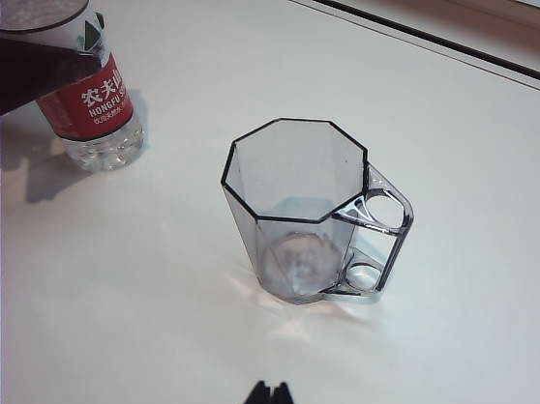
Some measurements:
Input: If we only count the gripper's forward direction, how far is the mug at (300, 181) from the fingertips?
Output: 20.0 centimetres
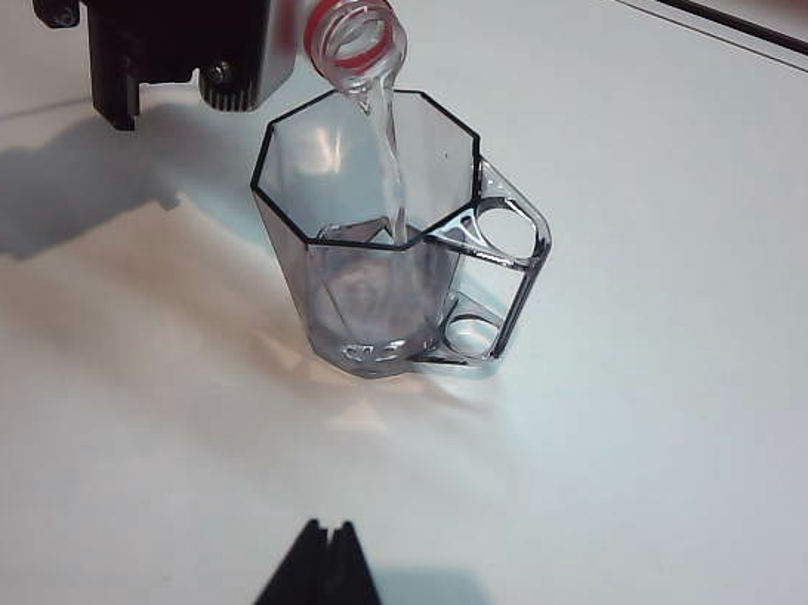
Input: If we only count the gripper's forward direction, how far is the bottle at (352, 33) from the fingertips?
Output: 15.3 centimetres
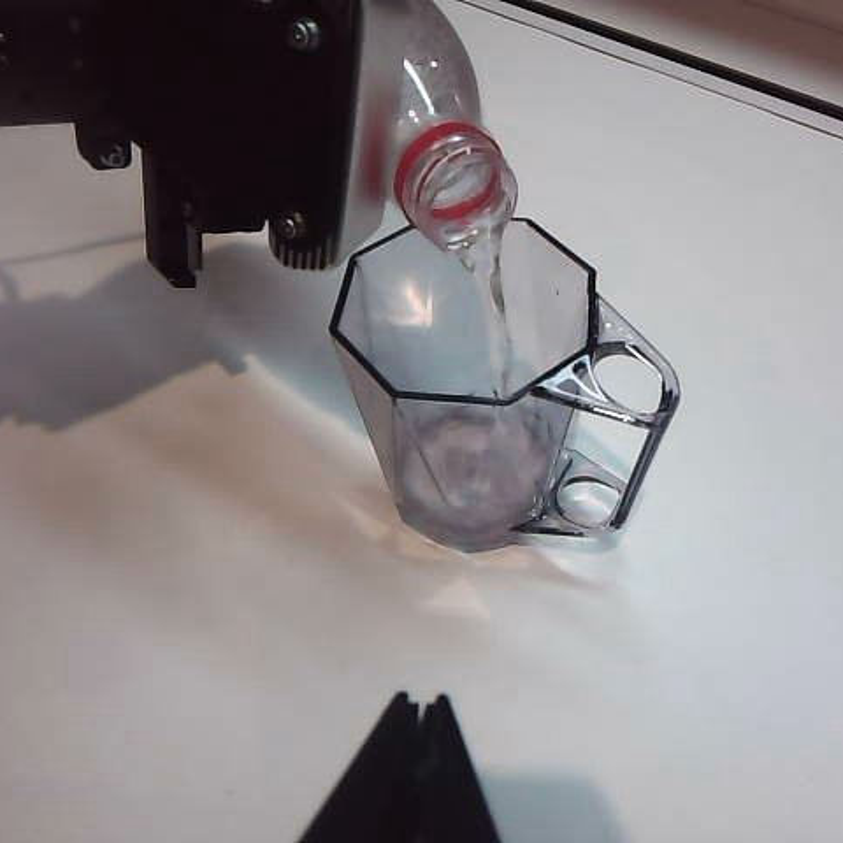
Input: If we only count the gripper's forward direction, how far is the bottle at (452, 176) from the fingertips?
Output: 15.4 centimetres
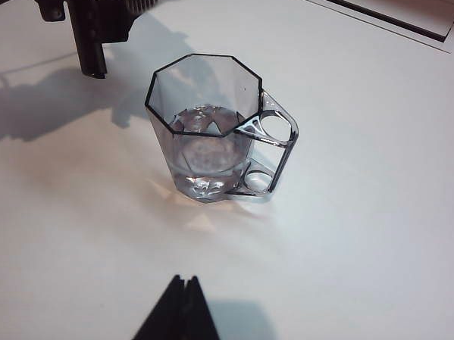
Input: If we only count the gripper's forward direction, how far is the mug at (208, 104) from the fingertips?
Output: 20.2 centimetres
